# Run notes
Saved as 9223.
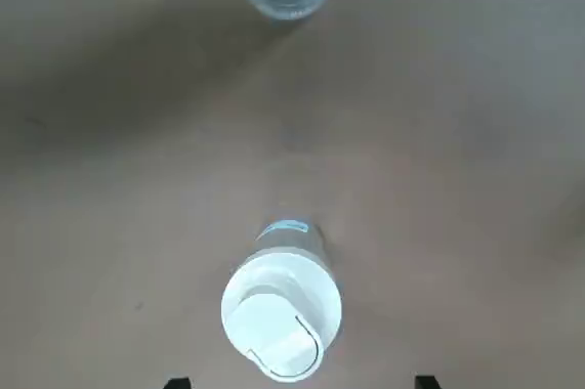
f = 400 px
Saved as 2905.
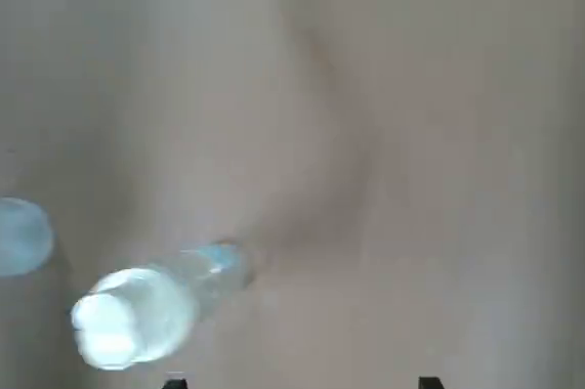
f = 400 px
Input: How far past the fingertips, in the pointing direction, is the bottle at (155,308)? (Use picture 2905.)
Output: For the fingertips to be even with the bottle at (155,308), the arm must advance 4 in.
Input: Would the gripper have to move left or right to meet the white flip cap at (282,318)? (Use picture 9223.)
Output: The lateral correction needed for the white flip cap at (282,318) is to the left.
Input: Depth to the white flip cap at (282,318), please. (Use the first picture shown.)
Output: The white flip cap at (282,318) sits 6 in from the camera.
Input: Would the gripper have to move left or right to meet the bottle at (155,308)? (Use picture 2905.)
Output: With the gripper as reference, the bottle at (155,308) sits to the left.
